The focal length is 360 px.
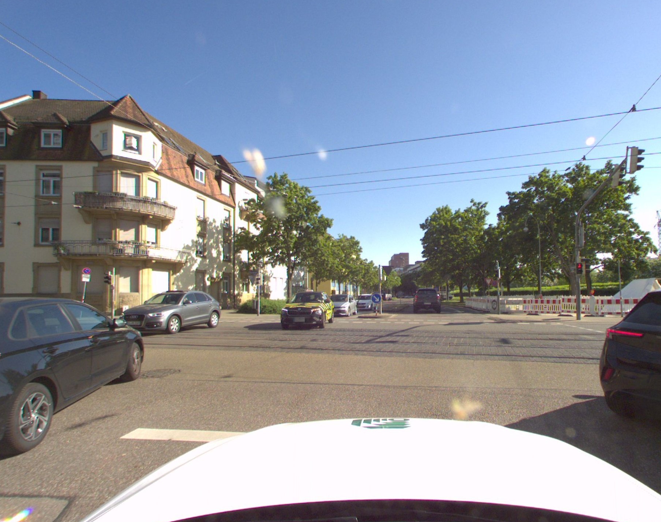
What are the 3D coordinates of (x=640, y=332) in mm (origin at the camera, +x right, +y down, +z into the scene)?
(2900, 659, 2962)

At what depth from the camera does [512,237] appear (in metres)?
33.2

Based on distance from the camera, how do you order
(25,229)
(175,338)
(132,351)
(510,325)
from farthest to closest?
(25,229)
(510,325)
(175,338)
(132,351)

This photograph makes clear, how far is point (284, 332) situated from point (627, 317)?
11239 millimetres

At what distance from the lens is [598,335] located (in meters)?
3.45

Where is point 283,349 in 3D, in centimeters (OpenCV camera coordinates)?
(-113, 218, 894)

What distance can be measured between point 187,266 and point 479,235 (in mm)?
28636

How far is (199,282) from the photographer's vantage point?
115 feet

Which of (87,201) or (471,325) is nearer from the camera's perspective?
(471,325)

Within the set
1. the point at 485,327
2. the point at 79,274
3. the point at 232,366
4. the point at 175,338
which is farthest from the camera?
the point at 79,274

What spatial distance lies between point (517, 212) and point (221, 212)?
2934 centimetres

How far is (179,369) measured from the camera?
712 cm

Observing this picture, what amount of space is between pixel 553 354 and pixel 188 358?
26.2 feet

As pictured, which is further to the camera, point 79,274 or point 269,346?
point 79,274

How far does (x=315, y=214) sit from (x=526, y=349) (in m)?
29.6

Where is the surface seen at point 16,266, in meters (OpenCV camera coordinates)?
(-21.60, 0.51, 27.92)

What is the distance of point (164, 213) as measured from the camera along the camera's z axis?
29.6 meters

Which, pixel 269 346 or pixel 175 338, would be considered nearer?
pixel 269 346

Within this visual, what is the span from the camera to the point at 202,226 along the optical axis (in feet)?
118

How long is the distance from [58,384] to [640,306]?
6.30 m

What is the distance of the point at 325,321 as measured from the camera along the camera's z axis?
14.9 metres

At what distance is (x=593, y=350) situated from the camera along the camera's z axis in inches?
137

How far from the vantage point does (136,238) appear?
94.1 ft
